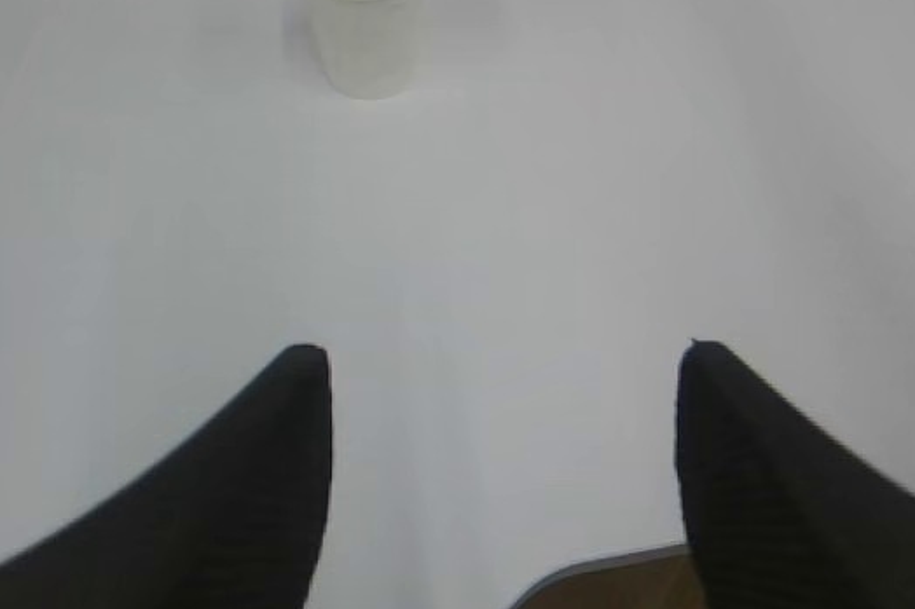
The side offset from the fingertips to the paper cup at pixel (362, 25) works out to 68 millimeters left.
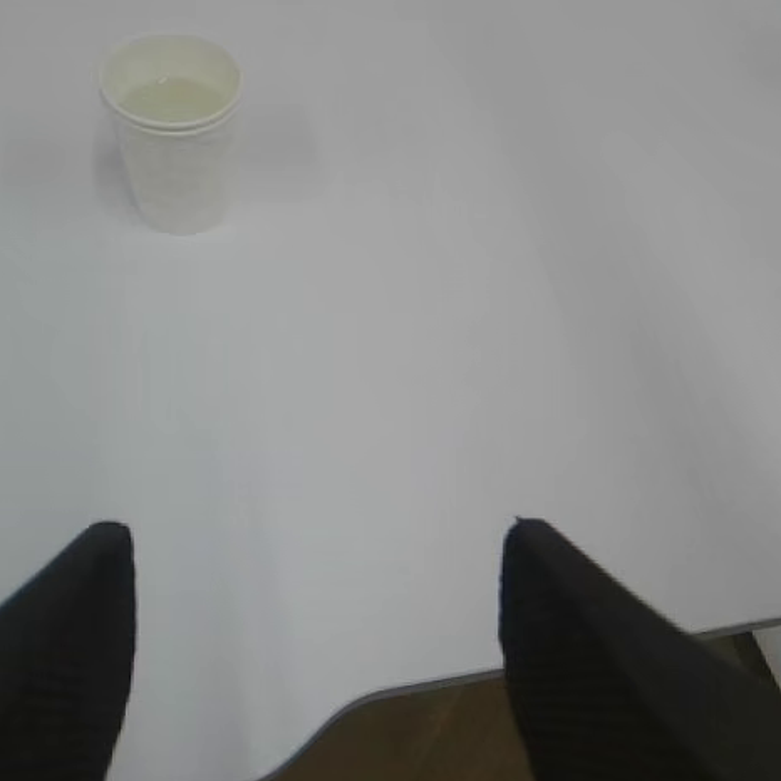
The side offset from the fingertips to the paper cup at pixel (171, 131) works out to 67 millimeters left.
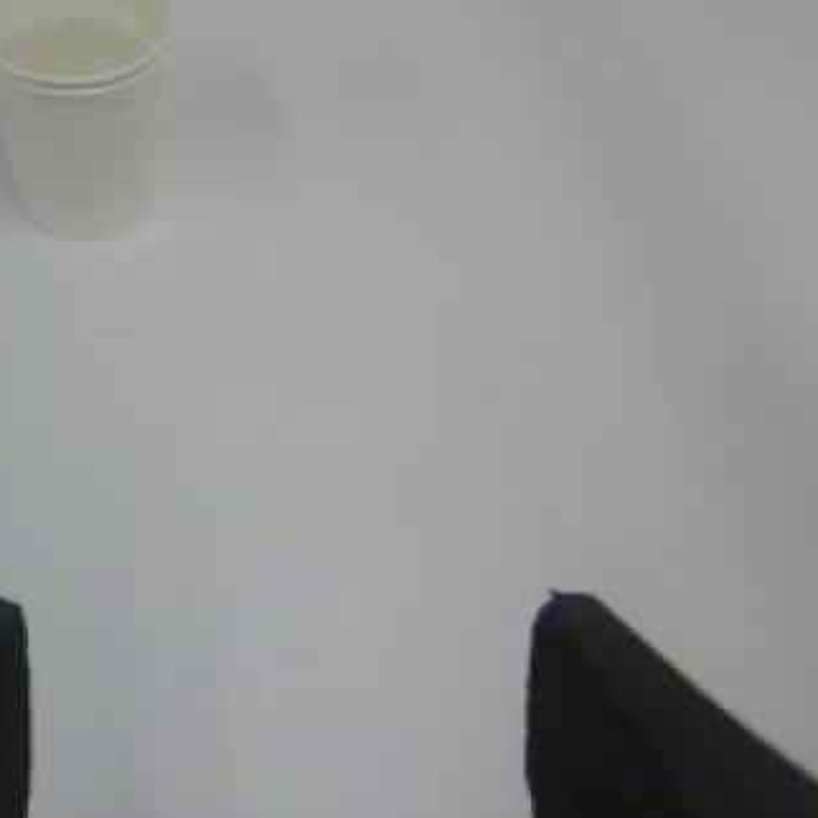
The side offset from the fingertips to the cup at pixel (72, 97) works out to 65 millimeters left.
